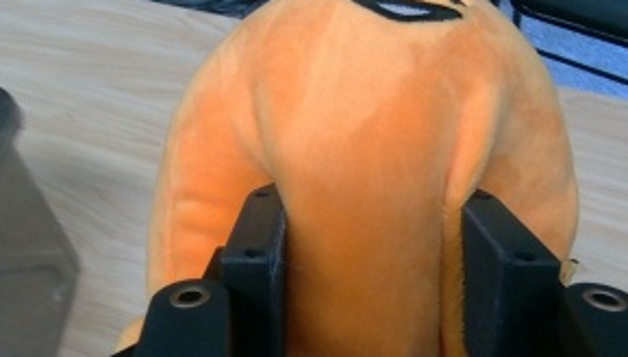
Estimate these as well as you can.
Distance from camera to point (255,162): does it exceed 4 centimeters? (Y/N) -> Y
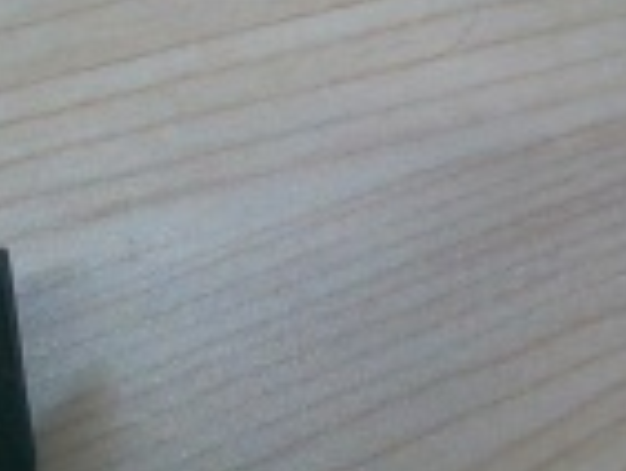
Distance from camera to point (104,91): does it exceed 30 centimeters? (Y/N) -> N
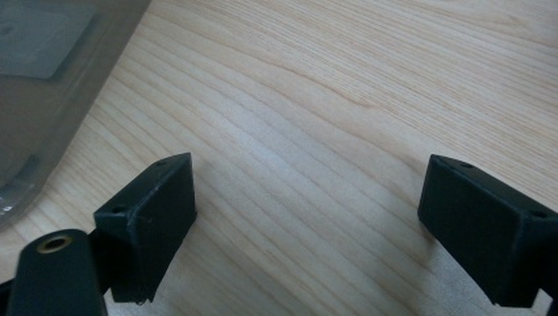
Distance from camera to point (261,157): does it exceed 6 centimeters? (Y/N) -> Y
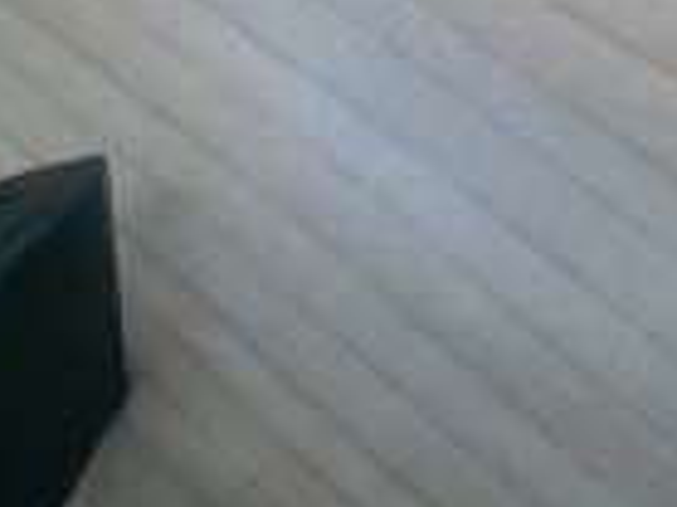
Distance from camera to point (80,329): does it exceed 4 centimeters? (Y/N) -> Y
